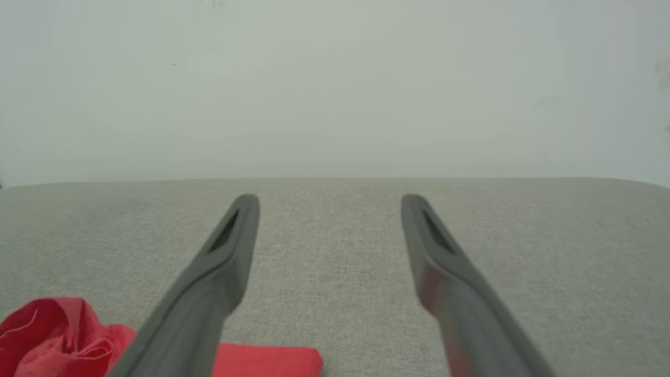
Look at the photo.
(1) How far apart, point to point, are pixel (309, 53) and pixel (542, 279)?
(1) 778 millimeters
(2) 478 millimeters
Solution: 2
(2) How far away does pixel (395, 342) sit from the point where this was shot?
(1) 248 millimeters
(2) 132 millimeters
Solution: 1
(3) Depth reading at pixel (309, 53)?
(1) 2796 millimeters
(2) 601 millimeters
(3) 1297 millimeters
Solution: 2
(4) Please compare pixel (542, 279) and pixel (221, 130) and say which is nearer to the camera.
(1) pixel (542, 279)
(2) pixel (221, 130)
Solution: 1
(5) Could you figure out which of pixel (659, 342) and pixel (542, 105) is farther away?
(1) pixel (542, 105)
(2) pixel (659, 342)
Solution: 1
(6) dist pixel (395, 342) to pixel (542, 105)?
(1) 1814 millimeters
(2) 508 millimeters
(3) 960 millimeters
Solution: 2
